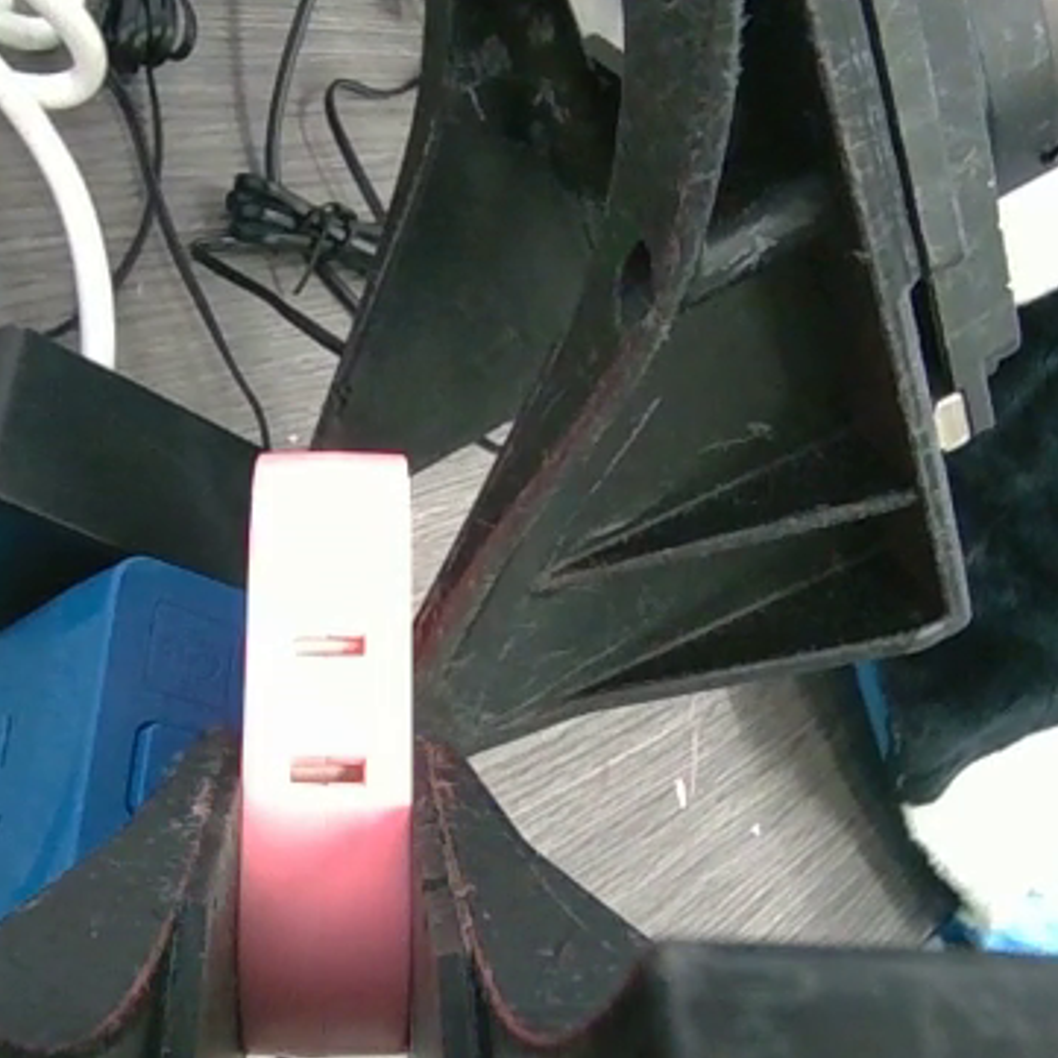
**What's the minimum gripper opening that fits around the pink socket block (cm)? Tell me briefly.**
1.6 centimetres, roughly.

**How long do you think the pink socket block is (cm)? Answer in a sentence.**
My estimate is 6.0 centimetres.

**Which lies at a shorter distance from the camera: the pink socket block or the black adapter? Tell me briefly.**
the pink socket block

